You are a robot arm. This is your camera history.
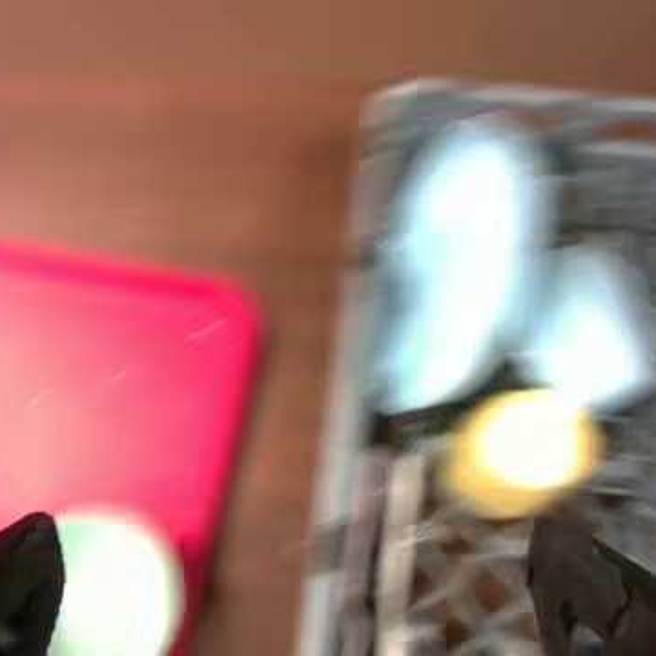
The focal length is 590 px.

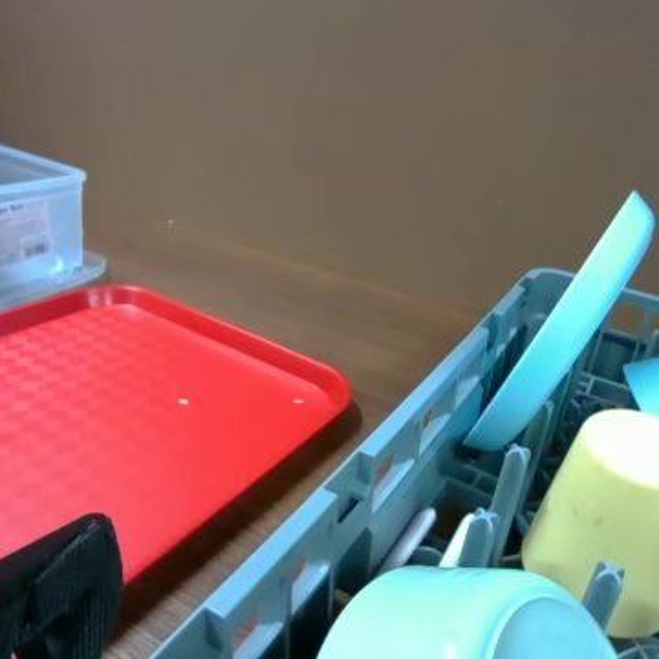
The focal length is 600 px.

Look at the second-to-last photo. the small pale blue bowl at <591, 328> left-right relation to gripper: Right.
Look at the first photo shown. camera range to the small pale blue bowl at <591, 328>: 339 mm.
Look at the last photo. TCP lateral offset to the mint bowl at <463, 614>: Right by 16 mm.
